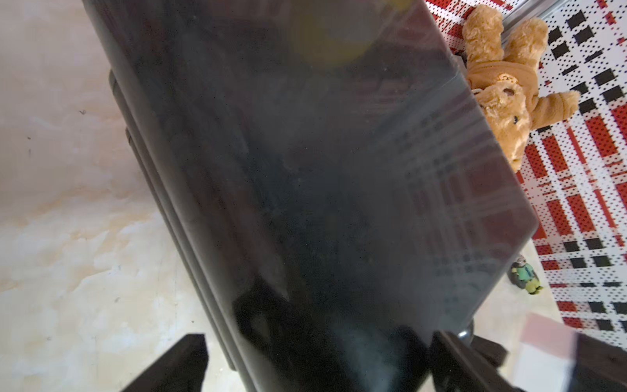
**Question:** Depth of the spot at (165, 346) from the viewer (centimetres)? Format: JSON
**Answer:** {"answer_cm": 20.9}

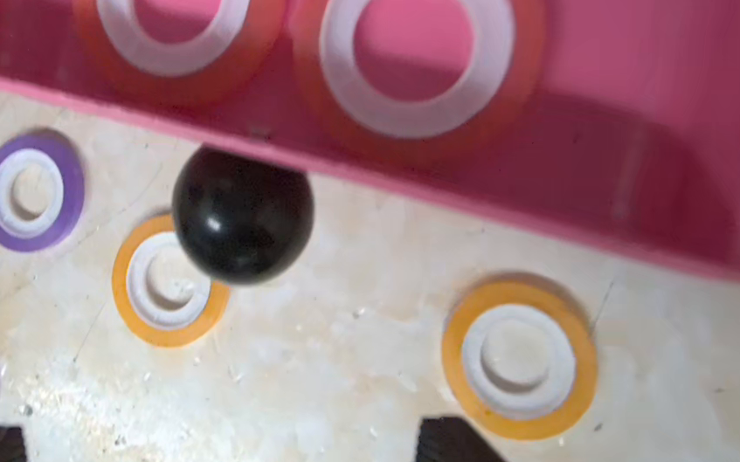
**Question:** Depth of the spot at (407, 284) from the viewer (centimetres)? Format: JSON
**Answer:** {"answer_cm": 27.1}

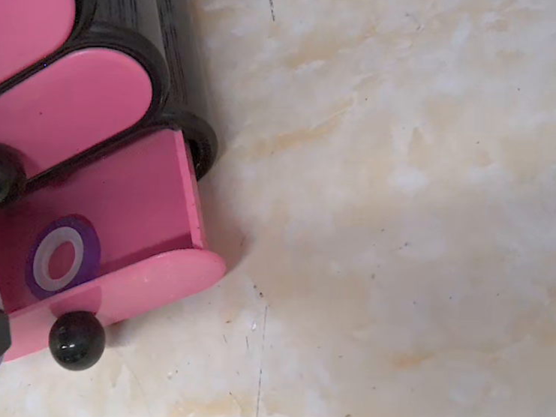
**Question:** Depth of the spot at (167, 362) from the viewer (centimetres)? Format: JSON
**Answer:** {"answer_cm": 27.5}

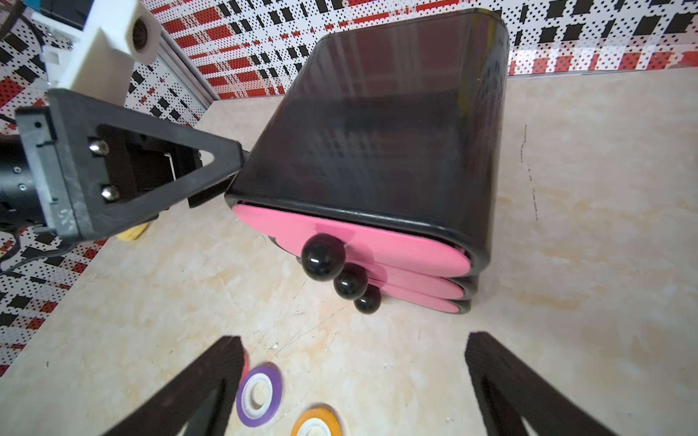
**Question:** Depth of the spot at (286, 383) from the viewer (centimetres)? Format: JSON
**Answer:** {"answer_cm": 28.5}

